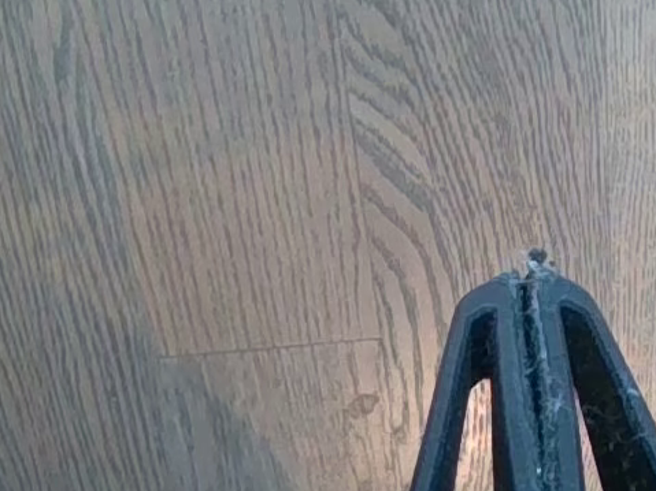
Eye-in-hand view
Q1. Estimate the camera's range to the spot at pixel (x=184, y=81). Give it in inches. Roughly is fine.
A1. 18

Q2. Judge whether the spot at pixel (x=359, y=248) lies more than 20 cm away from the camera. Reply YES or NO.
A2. YES

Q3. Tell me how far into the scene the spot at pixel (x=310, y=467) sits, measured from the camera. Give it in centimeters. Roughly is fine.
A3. 50

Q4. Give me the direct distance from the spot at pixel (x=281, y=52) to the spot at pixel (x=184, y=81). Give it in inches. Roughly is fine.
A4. 2

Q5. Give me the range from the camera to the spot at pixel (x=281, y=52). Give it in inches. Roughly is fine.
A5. 17

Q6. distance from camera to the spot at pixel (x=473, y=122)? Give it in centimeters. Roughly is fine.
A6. 43

